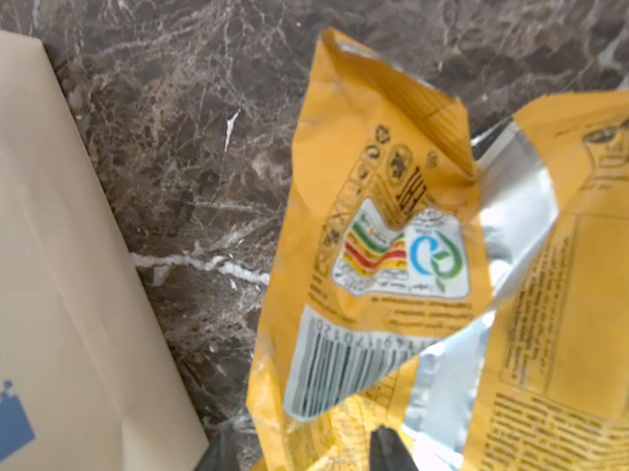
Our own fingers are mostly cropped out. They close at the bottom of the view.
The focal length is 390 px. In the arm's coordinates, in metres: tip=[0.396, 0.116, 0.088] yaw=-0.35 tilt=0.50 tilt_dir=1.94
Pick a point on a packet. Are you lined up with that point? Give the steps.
Packet: pixel (510, 305)
Going straight down, the gripper lands at: (367, 341)
Error right in the image ≈ 0.048 m
Error up in the image ≈ 0.030 m
Image right, in the arm's axes = (cos(yaw), sin(yaw)) = (cos(-0.35), sin(-0.35)) = (0.939, -0.343)
Image up, in the arm's axes = (-sin(yaw), cos(yaw)) = (0.343, 0.939)
Move = error right × image right + error up × image up = 0.048 × (0.939, -0.343) + 0.030 × (0.343, 0.939) = (0.055, 0.012) m
New position = tip + move = (0.396, 0.116) + (0.055, 0.012) = (0.451, 0.128) m
Distance to move = √(0.055² + 0.012²) = 0.056 m
Lined up (within 0.02 m)? 0.056 ≥ 0.02, so no
